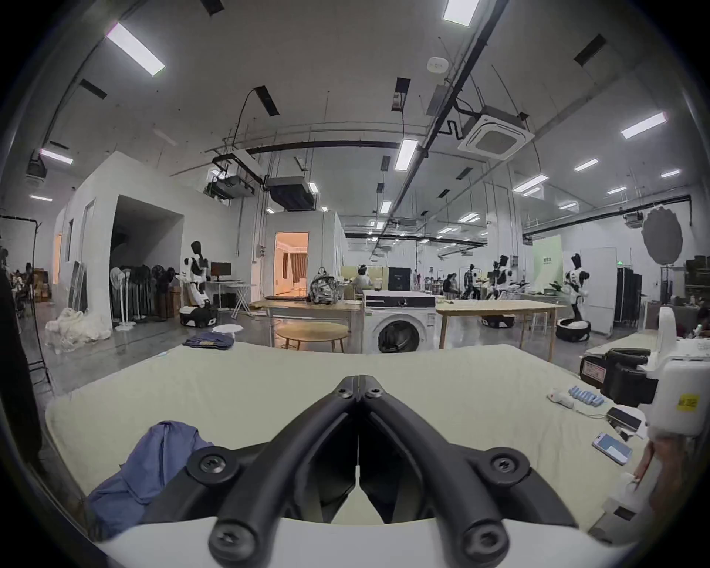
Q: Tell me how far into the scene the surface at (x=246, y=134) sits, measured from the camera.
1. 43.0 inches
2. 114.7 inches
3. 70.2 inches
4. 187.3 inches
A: 4. 187.3 inches
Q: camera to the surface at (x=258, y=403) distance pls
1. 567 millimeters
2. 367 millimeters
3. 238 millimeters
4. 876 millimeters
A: 1. 567 millimeters
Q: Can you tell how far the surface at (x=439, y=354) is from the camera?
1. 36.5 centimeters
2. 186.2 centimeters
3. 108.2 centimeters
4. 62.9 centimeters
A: 3. 108.2 centimeters
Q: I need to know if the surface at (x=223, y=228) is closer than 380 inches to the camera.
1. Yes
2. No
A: 1. Yes
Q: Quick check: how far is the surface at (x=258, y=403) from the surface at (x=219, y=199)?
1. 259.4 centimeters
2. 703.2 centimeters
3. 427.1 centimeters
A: 2. 703.2 centimeters
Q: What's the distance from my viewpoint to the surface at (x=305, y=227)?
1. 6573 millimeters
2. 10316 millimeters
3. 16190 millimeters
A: 1. 6573 millimeters
